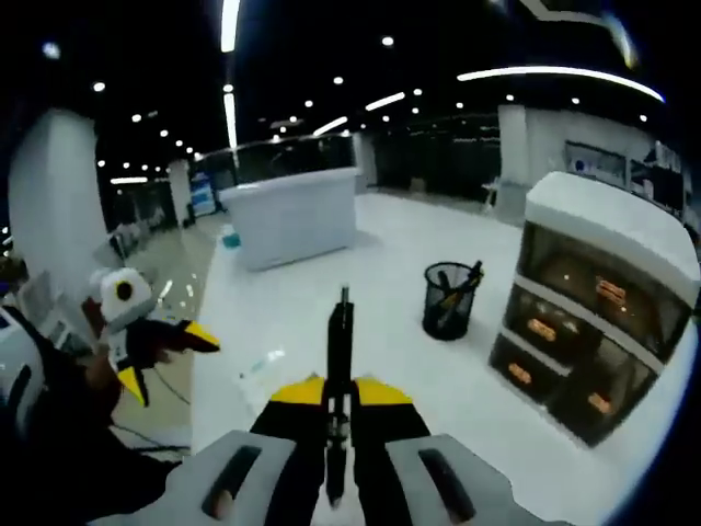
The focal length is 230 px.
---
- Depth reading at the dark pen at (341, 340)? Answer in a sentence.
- The dark pen at (341, 340) has a depth from the camera of 4.5 in.
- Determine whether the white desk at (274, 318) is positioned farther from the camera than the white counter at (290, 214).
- No.
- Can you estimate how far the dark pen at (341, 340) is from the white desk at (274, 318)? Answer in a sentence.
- As the crow flies, the white desk at (274, 318) to the dark pen at (341, 340) is 13.7 in.
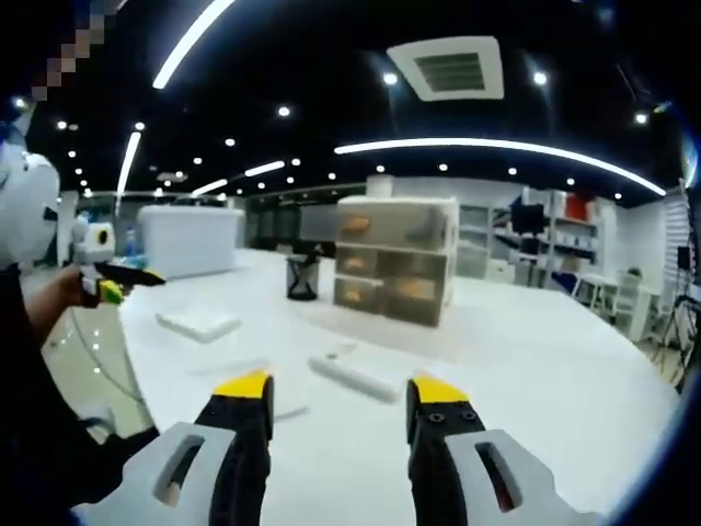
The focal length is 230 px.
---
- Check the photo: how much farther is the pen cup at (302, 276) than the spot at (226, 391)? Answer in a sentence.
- Along the viewing axis, the pen cup at (302, 276) lies beyond the spot at (226, 391) by 18.2 in.
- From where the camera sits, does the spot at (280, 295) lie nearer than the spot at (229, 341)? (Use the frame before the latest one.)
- No.
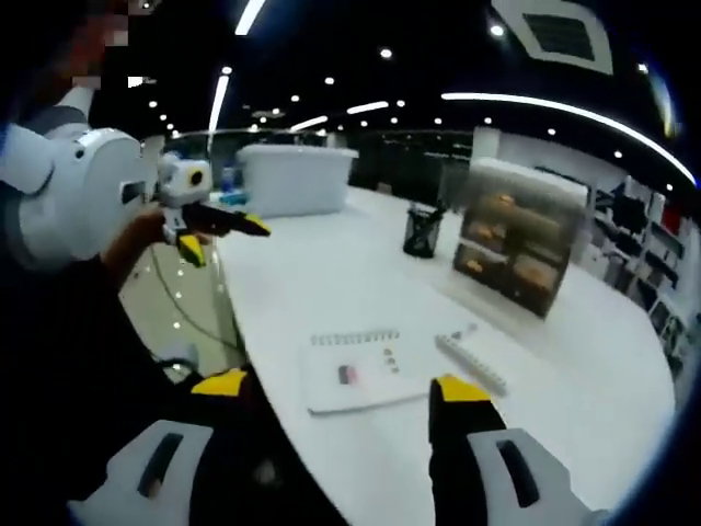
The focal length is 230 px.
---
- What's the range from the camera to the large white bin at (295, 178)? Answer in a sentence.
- The z-distance from the camera to the large white bin at (295, 178) is 28.3 in.
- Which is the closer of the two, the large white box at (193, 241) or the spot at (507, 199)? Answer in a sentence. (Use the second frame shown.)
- From the camera's viewpoint, the closer of the large white box at (193, 241) and the spot at (507, 199) is the large white box at (193, 241).
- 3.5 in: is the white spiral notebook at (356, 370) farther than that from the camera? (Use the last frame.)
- Yes.
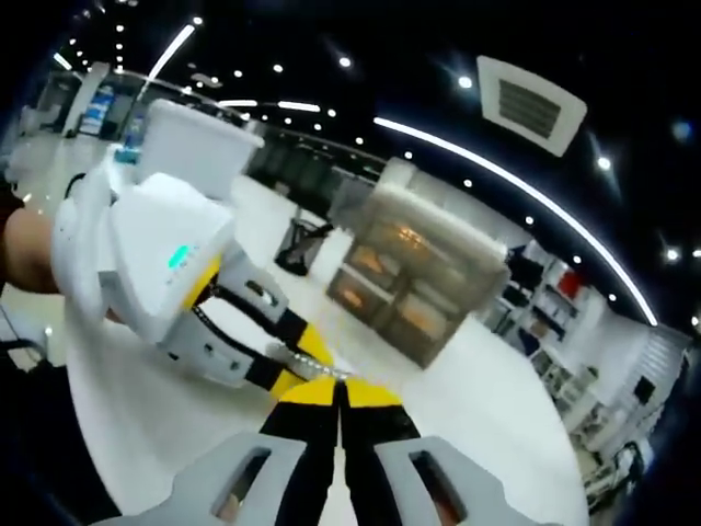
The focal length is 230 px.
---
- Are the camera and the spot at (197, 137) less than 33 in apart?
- Yes.
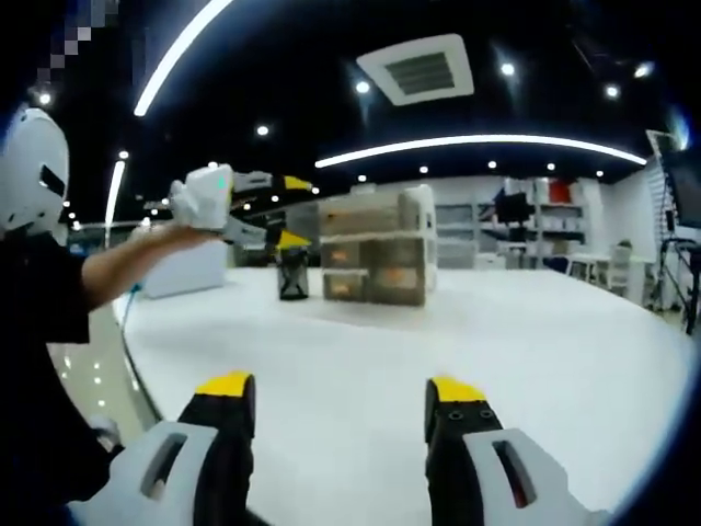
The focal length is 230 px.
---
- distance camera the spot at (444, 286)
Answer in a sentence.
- The depth of the spot at (444, 286) is 25.5 in.
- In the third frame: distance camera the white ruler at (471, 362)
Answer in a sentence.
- The white ruler at (471, 362) lies at roughly 8.3 in from the camera.
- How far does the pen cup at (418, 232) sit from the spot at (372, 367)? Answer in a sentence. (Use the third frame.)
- Measured point to point, the spot at (372, 367) and the pen cup at (418, 232) are 14.7 in apart.
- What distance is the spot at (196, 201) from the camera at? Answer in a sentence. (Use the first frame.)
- The range from the camera to the spot at (196, 201) is 206.6 in.
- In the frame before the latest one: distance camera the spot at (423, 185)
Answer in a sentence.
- The spot at (423, 185) lies at roughly 196.7 in from the camera.
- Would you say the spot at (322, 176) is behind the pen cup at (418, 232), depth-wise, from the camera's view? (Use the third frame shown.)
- Yes.
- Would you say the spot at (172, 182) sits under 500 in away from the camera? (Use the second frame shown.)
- Yes.
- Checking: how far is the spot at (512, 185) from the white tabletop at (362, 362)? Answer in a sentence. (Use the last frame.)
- Measured in 3D, the distance from the spot at (512, 185) to the white tabletop at (362, 362) is 209.7 in.
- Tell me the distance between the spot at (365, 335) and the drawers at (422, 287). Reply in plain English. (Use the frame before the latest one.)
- Straight-line distance, the spot at (365, 335) to the drawers at (422, 287): 4.9 in.
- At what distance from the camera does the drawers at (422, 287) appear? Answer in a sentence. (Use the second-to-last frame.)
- The distance from the camera to the drawers at (422, 287) comes out to 13.4 in.
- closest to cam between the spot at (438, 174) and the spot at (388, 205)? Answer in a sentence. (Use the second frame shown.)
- Of the spot at (388, 205) and the spot at (438, 174), the one nearer the lens is the spot at (388, 205).
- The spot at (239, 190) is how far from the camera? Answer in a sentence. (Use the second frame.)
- The distance from the camera to the spot at (239, 190) comes out to 225.7 in.
